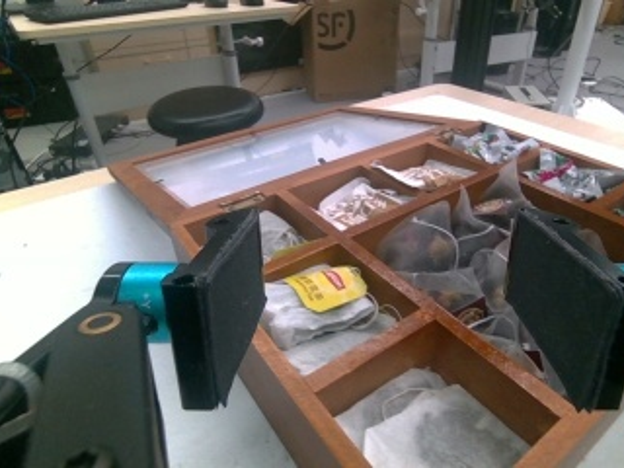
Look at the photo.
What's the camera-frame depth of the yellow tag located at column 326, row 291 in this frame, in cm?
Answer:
18 cm
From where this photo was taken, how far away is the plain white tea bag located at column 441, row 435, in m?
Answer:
0.14 m
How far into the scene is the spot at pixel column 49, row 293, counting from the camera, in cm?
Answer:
27 cm
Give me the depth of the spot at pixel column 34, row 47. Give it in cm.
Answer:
225 cm
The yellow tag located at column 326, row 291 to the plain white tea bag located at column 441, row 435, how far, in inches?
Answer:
3 in
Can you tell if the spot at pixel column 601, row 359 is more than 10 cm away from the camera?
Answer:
nope
